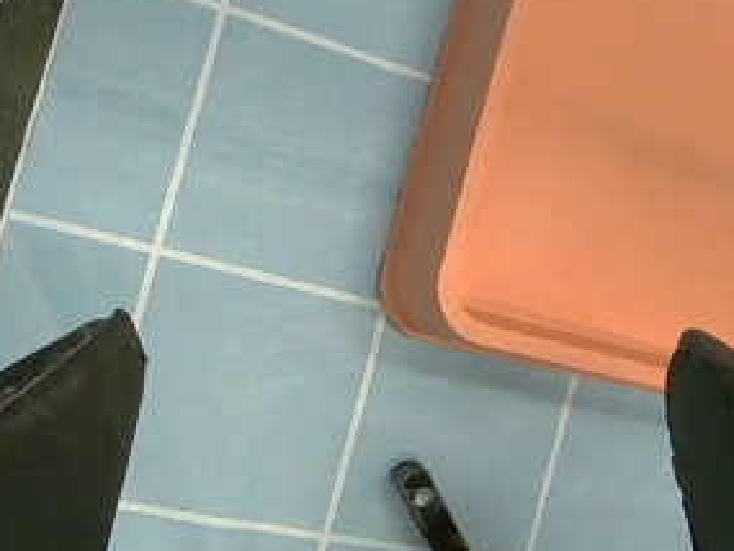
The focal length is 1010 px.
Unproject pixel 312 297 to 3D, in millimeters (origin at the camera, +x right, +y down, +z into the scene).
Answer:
(-18, 7, 346)

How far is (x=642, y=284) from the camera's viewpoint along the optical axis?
1.220ft

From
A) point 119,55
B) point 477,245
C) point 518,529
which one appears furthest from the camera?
point 518,529

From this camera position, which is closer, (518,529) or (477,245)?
(477,245)

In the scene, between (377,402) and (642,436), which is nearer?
(377,402)

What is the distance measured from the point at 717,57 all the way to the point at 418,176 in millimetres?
128

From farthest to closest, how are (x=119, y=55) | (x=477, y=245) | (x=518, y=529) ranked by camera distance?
(x=518, y=529)
(x=477, y=245)
(x=119, y=55)

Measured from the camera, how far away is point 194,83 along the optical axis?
1.069ft

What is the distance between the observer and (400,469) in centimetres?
36.0

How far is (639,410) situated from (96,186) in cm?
22.1

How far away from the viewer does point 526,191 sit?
35.4 centimetres

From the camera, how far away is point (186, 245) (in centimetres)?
33.1

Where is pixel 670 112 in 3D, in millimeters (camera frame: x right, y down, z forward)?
(113, -61, 369)

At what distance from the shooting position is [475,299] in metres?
0.350

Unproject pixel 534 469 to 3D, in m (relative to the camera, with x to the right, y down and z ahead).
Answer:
(0.063, 0.072, 0.381)

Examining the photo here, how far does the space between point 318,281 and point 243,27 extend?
88 mm

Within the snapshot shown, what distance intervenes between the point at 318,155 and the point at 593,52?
0.350 feet

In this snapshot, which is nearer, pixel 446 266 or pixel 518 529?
pixel 446 266

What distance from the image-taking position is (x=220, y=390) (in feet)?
1.113

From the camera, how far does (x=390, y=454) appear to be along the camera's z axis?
361mm

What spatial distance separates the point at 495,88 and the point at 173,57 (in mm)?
104

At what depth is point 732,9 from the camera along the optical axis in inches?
14.70

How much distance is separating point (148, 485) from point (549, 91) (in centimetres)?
19.1
